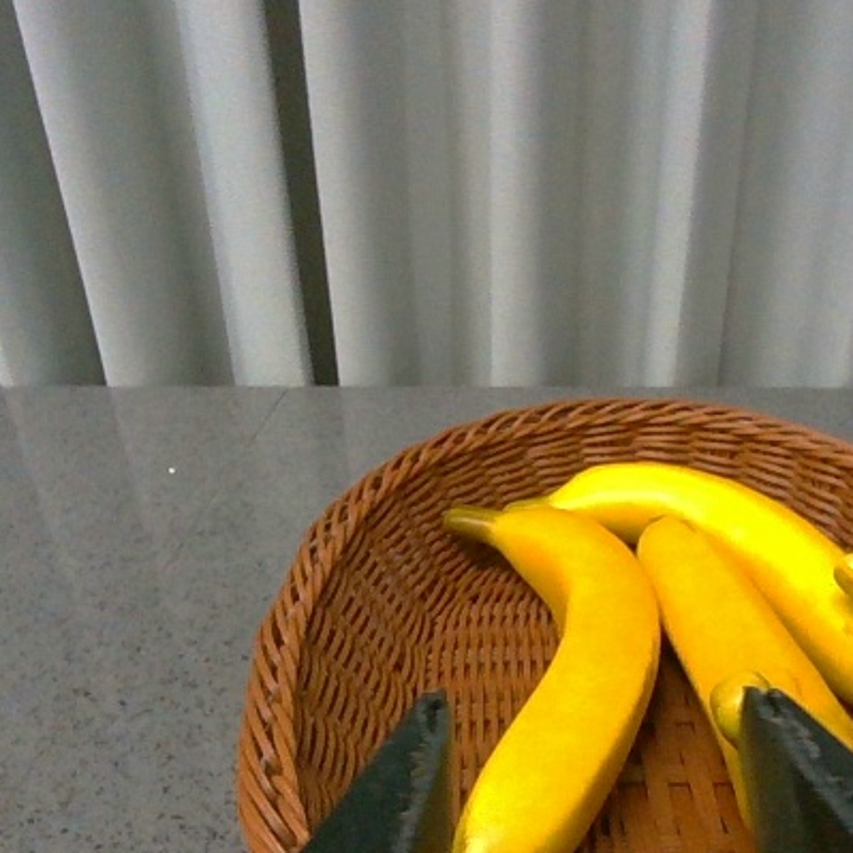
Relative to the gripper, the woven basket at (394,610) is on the left.
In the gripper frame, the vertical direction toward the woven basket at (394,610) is down.
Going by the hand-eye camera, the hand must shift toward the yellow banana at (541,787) down.
